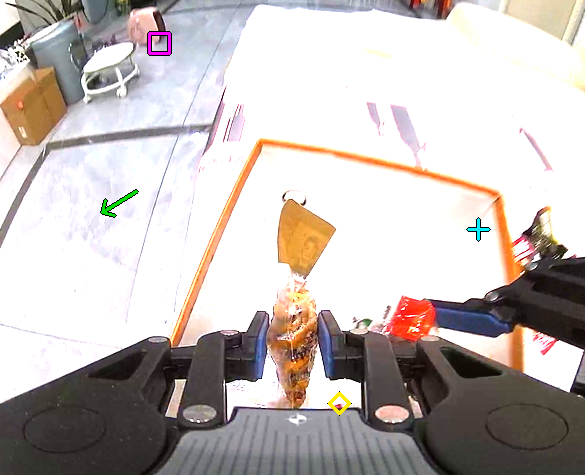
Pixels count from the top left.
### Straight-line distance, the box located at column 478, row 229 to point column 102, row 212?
0.951 m

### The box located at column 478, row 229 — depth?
0.268 m

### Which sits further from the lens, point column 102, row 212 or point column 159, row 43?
point column 159, row 43

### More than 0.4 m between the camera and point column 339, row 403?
no

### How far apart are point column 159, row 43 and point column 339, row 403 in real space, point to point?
2.021 m

